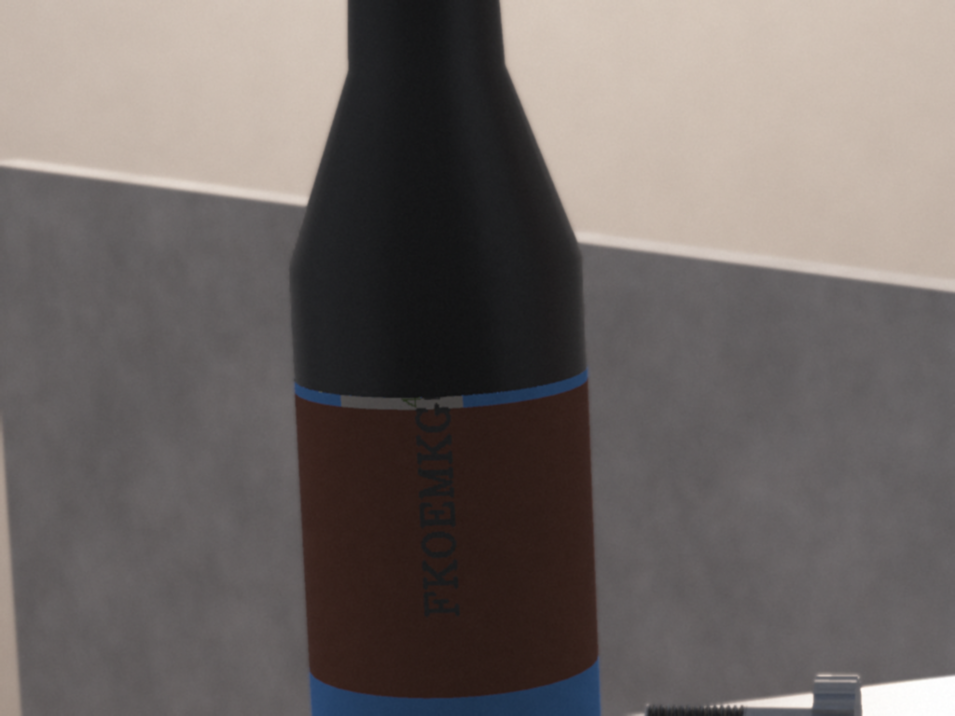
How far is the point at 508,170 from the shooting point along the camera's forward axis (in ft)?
2.132

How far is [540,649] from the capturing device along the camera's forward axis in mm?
658

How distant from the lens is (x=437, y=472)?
2.121 feet

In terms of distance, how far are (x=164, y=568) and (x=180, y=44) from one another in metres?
1.920

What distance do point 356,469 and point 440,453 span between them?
0.018 m

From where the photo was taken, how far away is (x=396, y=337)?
64.3 cm

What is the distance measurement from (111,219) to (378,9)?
100.4 cm

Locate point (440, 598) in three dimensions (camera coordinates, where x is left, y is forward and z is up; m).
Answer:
(0.007, 0.651, -0.048)

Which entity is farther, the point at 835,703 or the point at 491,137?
the point at 835,703

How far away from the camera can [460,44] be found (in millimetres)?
649

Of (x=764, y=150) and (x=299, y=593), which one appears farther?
(x=764, y=150)

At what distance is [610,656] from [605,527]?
5.4 centimetres

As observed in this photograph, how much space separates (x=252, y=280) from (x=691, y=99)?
211.3 cm

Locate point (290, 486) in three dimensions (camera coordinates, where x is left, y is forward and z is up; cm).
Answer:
(8.7, 153.2, -6.0)

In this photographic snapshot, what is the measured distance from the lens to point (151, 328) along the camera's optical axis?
1620mm

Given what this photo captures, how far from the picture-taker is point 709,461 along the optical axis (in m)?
1.274

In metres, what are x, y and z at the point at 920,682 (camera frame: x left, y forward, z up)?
(-0.115, 0.854, -0.084)

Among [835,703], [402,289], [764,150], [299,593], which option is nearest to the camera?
[402,289]

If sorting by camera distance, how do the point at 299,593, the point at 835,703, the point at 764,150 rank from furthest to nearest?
the point at 764,150
the point at 299,593
the point at 835,703

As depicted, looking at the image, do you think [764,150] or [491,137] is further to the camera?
[764,150]

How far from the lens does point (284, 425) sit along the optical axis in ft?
5.017

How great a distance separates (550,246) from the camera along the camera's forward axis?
65.3cm
